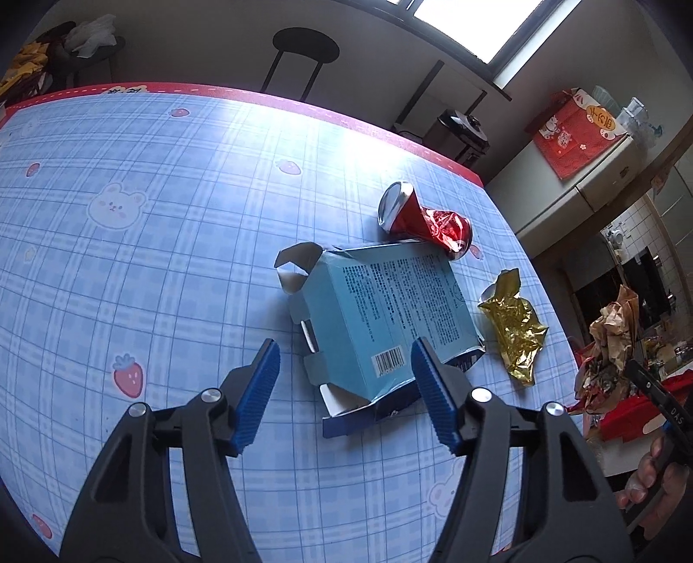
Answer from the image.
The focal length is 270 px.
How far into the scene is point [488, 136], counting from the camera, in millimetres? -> Somewhere near 1331 millimetres.
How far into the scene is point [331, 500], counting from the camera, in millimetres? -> Somewhere near 138 millimetres.
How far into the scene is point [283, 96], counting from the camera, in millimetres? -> Somewhere near 970 millimetres.
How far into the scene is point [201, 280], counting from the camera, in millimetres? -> Somewhere near 177 millimetres.
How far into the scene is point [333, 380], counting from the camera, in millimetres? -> Somewhere near 162 millimetres.
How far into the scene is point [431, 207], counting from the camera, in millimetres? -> Somewhere near 346 millimetres.
